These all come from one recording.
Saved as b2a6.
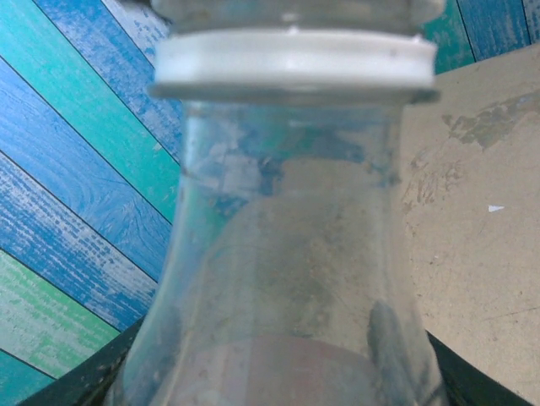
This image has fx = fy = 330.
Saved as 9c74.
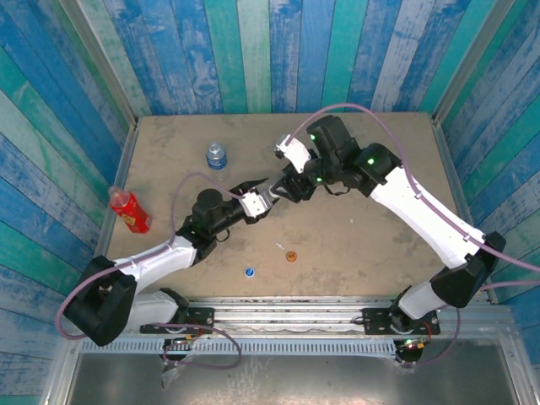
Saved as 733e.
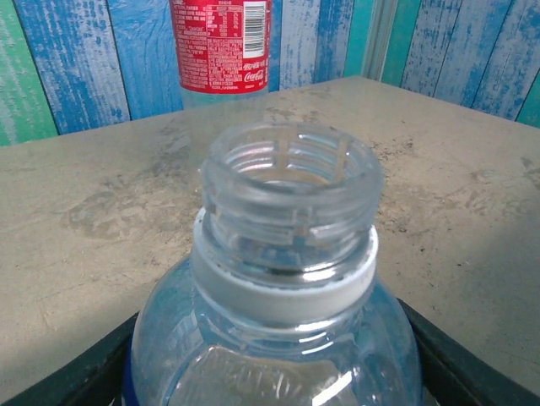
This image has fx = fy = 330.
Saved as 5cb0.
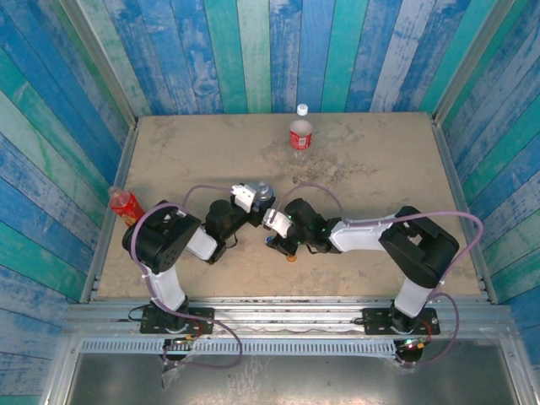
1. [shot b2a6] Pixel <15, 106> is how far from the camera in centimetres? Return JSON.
{"result_cm": 46.3}
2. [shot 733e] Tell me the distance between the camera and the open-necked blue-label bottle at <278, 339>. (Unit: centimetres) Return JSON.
{"result_cm": 7.1}
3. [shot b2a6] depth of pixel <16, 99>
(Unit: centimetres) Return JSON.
{"result_cm": 46.5}
